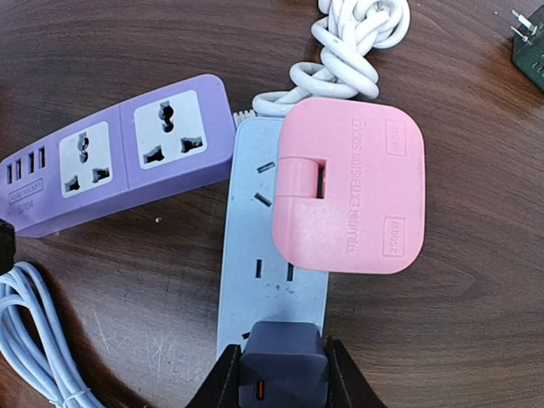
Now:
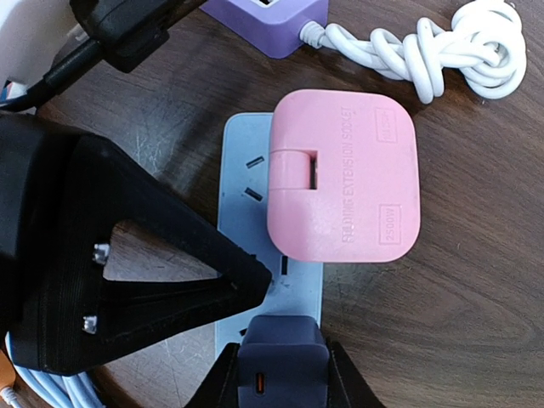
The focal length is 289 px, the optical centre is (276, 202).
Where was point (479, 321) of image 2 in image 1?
[398, 273]
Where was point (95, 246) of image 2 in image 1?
moved
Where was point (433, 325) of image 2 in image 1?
[343, 282]
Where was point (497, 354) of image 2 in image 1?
[431, 305]
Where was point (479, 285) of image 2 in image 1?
hidden
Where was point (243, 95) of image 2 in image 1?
hidden
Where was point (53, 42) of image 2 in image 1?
out of view
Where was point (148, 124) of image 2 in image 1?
hidden
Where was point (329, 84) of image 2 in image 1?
hidden
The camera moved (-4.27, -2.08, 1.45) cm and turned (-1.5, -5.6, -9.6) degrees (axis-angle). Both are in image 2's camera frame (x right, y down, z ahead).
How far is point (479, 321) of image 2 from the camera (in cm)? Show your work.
In image 1: (398, 273)
Lens distortion: too large to triangulate
Depth by eye ≈ 12.9 cm
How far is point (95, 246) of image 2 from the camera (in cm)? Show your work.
In image 1: it moved, so can't triangulate
Depth by eye ≈ 5.6 cm
